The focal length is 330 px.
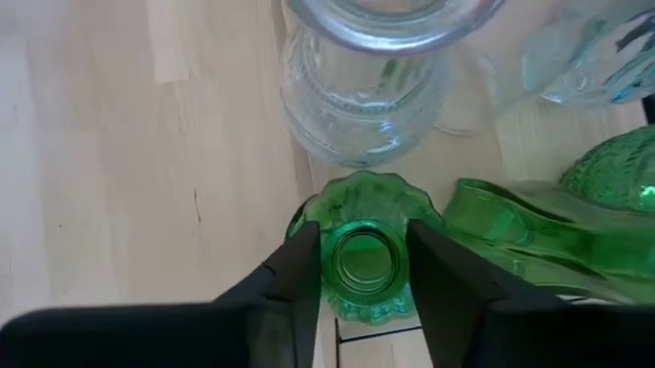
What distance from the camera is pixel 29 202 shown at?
24.1 cm

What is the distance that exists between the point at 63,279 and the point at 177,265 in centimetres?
8.3

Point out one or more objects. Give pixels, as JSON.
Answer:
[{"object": "ruffled translucent green glass vase", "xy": [359, 260]}, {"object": "clear ribbed glass vase", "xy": [385, 20]}]

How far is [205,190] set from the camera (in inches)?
9.48

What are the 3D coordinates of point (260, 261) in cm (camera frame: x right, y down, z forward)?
(-4.6, 5.5, 23.6)

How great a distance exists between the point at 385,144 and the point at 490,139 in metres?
0.09

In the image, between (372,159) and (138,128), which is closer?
(372,159)

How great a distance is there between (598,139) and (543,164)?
0.147 ft

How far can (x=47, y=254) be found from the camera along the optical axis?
238 millimetres

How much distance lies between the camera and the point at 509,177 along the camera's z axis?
0.776 feet

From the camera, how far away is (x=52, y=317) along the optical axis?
1.43 inches

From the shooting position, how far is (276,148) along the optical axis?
0.795ft

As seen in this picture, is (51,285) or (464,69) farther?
(51,285)

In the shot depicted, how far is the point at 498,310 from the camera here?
0.06m

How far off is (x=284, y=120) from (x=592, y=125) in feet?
0.74

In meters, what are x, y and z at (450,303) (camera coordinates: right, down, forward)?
(0.027, 0.026, 0.072)

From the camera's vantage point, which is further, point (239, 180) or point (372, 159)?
point (239, 180)

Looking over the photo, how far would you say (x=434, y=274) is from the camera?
0.263ft
